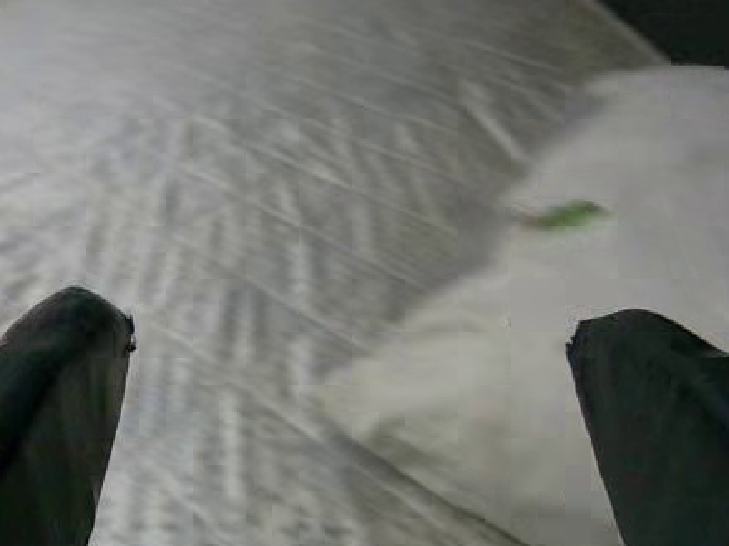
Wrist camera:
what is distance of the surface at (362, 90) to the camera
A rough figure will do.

94 cm.

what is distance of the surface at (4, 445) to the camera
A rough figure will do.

6 cm.

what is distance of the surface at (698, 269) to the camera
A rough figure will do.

42 cm.

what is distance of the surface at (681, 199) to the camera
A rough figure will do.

47 cm.

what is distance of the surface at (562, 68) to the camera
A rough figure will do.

103 cm.

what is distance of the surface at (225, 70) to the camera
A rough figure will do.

98 cm.

